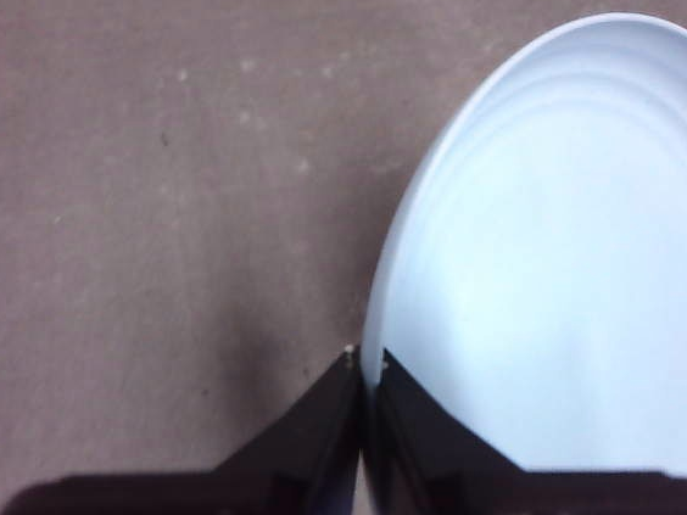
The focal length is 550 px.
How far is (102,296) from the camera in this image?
443 millimetres

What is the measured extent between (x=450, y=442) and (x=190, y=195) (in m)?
0.444

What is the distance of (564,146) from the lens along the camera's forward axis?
17.9 centimetres

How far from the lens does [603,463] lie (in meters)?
0.185

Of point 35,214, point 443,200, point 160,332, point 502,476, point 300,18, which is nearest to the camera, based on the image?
point 502,476

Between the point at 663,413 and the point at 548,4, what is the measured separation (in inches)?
23.04

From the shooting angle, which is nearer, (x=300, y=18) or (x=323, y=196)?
(x=323, y=196)

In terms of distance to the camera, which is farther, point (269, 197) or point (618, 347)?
point (269, 197)

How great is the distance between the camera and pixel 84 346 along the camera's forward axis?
0.422 meters

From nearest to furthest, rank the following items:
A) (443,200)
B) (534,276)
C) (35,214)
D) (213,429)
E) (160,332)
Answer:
(443,200) → (534,276) → (213,429) → (160,332) → (35,214)

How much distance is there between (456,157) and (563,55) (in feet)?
0.163

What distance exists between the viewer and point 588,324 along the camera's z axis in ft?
0.613

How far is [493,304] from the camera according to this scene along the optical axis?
17.0cm

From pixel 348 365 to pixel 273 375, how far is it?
1.008ft

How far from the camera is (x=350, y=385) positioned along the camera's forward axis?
4.29 inches

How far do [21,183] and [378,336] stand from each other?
1.586ft

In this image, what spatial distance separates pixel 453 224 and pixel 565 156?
0.051m

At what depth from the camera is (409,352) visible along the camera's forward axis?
0.149m

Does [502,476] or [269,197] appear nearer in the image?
[502,476]

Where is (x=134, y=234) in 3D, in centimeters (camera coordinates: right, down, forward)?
(-17.5, -1.9, 47.3)

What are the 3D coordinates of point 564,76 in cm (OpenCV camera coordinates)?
(7.0, -5.7, 17.2)

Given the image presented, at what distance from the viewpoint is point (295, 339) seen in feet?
1.407

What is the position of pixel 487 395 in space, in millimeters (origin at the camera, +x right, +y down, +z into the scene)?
(44, 42, 167)
